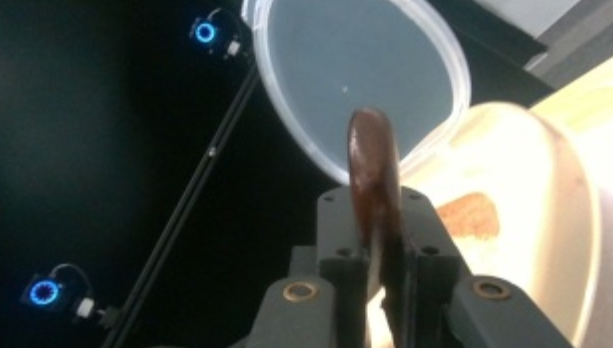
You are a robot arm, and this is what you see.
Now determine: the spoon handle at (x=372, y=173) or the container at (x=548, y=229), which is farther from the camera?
the container
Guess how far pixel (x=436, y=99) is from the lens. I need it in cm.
20.4 cm
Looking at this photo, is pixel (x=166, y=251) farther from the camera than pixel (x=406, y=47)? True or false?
true
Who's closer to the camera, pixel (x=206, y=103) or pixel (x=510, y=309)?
pixel (x=510, y=309)
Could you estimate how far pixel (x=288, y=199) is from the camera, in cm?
137.9 cm
